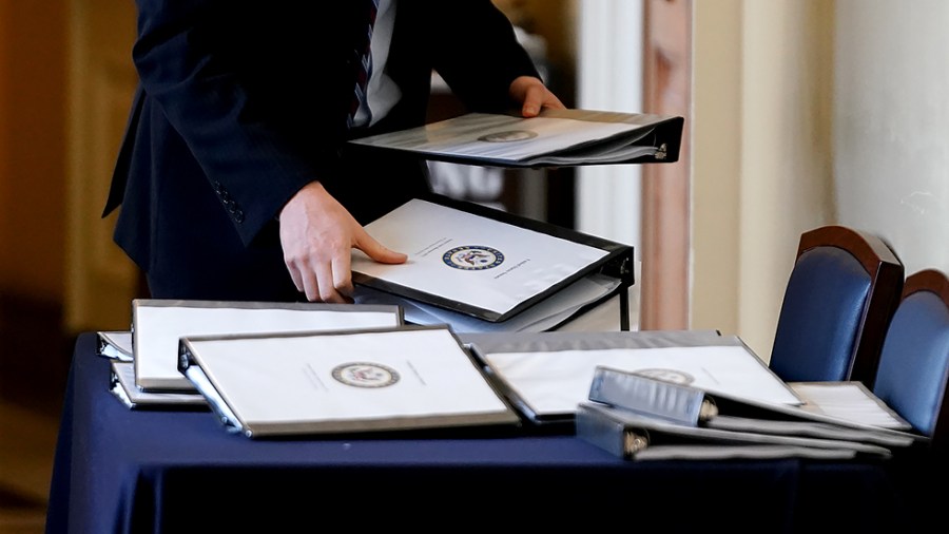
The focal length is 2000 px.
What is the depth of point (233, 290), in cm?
242.9
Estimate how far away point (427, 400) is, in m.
1.73
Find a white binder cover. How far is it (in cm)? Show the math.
Pixel: (344, 382)
Edge pixels: (182, 369), (502, 398)
Apparent span = √((502 - 182)² + (398 - 369)²) = 321 px
Real span ≈ 28.0 cm
Distance from the camera = focal length × real span / apparent span = 2000 × 28.0 / 321 = 174.5 cm
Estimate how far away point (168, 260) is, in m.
2.43
